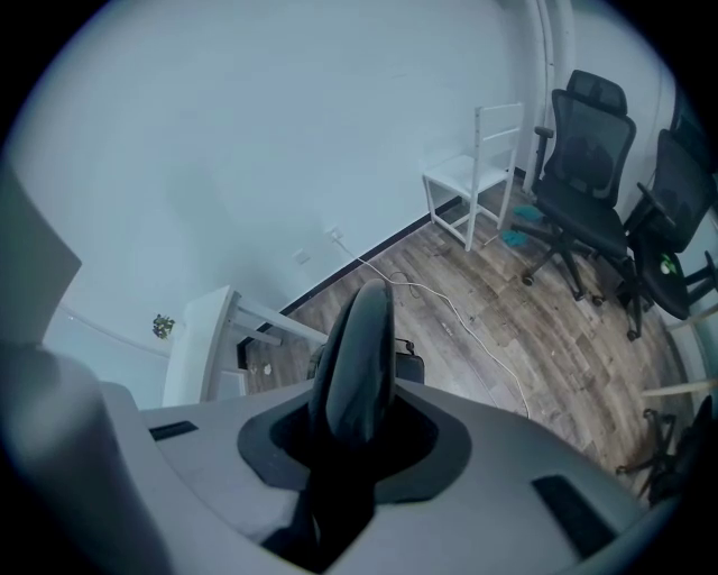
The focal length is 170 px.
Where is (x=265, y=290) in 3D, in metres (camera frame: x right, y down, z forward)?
(-0.676, -0.028, 1.136)

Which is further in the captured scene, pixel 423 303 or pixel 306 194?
pixel 423 303

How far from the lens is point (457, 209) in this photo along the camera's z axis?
1205 mm

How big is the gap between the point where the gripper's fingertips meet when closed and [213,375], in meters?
0.59

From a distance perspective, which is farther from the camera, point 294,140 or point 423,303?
point 423,303

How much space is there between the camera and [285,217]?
0.84 metres

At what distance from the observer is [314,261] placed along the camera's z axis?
3.700ft

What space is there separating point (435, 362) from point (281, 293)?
113.7 centimetres

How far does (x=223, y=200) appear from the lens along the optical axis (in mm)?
632

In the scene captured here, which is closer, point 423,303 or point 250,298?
point 423,303

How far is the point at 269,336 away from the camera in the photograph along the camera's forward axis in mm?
1222

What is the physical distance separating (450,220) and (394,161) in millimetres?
666

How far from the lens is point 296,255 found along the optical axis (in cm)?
104.1

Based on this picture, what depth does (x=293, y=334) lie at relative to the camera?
1295mm

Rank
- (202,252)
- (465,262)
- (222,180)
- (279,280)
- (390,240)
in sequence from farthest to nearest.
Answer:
1. (390,240)
2. (279,280)
3. (465,262)
4. (202,252)
5. (222,180)

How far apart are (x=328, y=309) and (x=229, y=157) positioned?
108.9cm

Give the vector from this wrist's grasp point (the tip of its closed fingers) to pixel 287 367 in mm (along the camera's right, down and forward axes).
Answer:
(-534, 507, 1072)

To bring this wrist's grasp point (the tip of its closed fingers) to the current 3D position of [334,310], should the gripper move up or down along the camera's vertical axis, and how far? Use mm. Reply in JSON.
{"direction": "down", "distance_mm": 68}

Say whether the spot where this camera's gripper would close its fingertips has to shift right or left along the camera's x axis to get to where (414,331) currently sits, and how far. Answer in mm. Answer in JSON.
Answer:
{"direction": "right", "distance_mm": 333}

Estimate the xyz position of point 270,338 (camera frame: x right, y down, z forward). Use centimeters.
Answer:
(-69.6, 35.1, 123.4)

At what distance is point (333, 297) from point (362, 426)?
49.01 inches

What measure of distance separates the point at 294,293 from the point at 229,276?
0.48m

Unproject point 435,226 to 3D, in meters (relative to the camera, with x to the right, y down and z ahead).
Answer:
(0.606, -0.535, 1.221)

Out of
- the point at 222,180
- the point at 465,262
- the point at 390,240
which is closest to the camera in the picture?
the point at 222,180

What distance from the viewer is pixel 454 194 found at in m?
1.14

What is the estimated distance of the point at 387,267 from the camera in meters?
1.22

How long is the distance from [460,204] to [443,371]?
1295 millimetres
